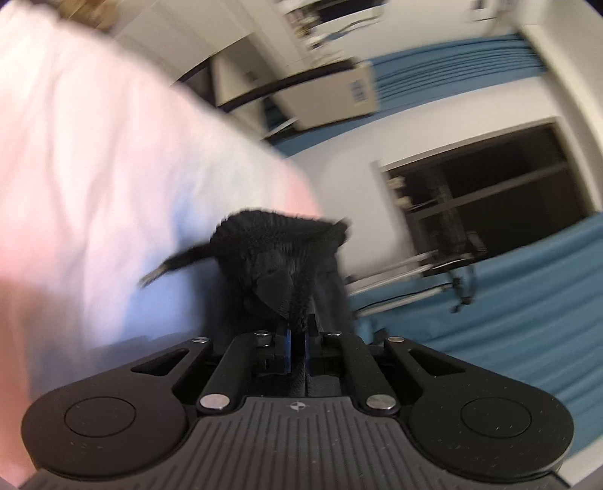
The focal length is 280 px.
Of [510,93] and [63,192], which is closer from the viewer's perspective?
[63,192]

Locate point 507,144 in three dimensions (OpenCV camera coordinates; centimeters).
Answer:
(136.2, -70.7, 137.4)

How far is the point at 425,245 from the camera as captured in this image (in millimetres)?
1544

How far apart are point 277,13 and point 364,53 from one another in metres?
0.960

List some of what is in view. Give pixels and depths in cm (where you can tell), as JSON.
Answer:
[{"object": "chair", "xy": [323, 90], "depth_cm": 87.1}, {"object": "dark window", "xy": [490, 196]}, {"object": "white wall", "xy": [350, 188], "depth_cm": 164.7}, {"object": "white sheet", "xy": [112, 158], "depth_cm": 16.4}]

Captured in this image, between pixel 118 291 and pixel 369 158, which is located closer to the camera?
pixel 118 291

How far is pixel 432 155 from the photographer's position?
1.555 meters

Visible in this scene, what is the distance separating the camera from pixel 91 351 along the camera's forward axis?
0.118m

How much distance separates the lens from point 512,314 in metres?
1.218

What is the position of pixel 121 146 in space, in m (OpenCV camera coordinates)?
(-0.134, -0.080, 0.173)

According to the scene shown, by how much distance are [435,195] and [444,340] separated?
2.824ft

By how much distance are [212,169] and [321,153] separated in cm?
155.7

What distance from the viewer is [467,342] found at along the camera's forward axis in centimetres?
131.8

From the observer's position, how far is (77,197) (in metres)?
0.132

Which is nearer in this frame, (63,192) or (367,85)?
(63,192)

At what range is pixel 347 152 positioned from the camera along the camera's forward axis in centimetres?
166.6

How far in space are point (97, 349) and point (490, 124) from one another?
1.983m

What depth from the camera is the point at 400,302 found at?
116.6cm
